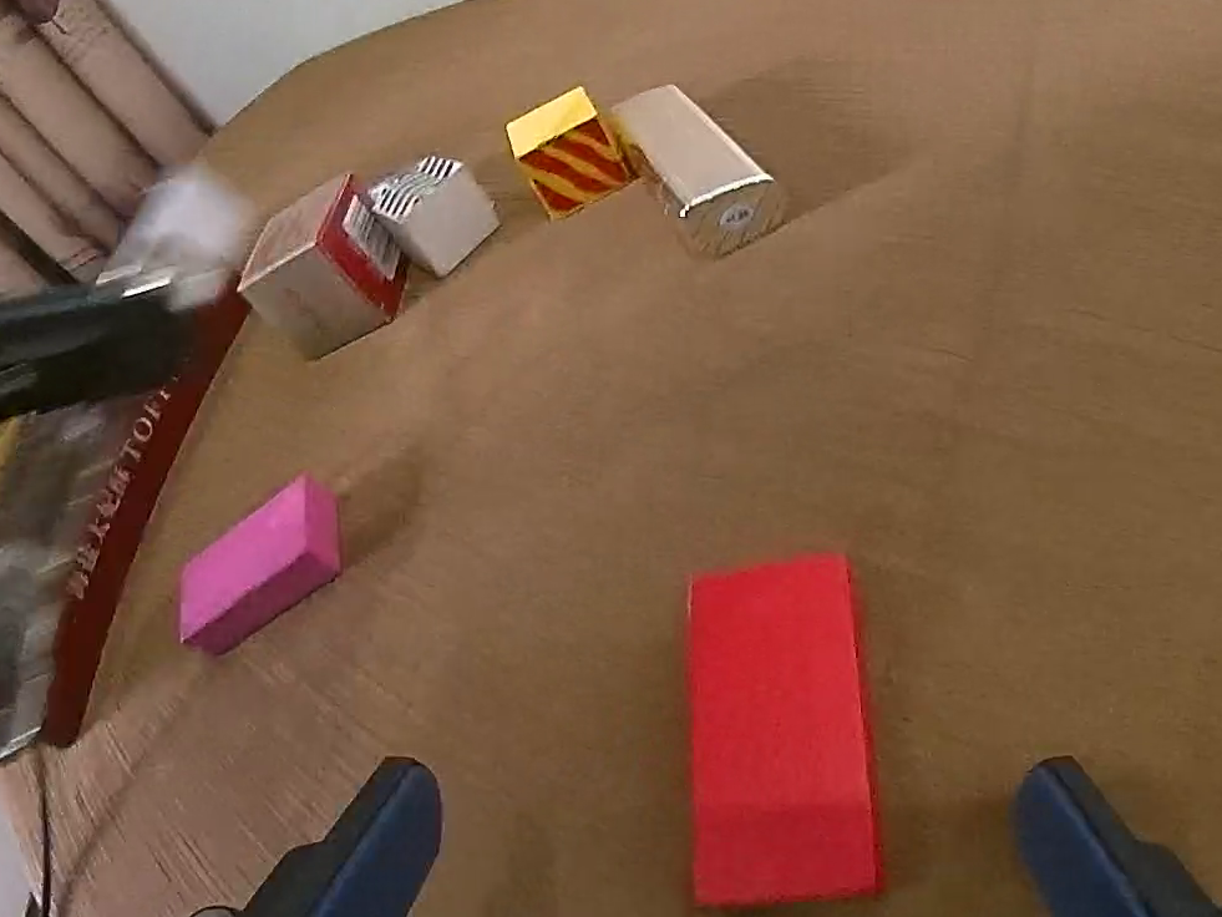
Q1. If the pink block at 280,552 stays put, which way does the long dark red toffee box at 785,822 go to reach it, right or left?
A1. left

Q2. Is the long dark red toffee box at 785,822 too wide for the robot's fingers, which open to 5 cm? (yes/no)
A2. No

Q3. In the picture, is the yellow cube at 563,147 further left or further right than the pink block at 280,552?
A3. right

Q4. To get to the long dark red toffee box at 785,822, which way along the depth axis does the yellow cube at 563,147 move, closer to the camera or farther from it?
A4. closer

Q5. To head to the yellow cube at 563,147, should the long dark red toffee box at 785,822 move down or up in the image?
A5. up

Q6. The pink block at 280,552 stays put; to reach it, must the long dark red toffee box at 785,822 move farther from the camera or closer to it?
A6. farther

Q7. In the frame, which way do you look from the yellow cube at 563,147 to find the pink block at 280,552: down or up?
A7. down

